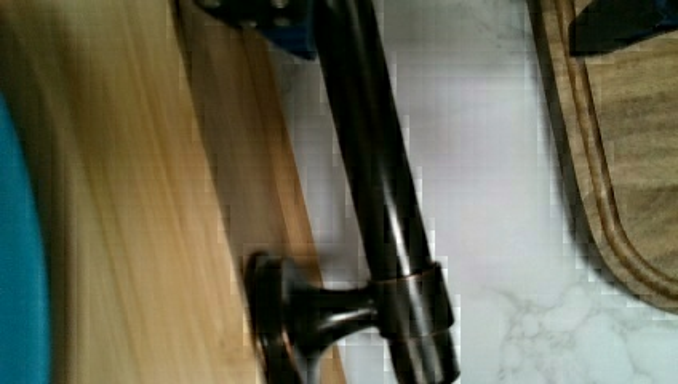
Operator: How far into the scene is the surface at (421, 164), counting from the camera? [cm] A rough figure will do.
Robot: approx. 24 centimeters
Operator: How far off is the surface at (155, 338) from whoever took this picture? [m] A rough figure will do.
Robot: approx. 0.12 meters
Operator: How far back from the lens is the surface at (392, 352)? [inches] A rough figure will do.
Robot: approx. 6 inches
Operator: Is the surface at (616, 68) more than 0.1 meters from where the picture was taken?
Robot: yes
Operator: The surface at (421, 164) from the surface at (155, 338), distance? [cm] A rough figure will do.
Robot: approx. 16 centimeters
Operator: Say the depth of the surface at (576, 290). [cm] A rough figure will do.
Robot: approx. 24 centimeters
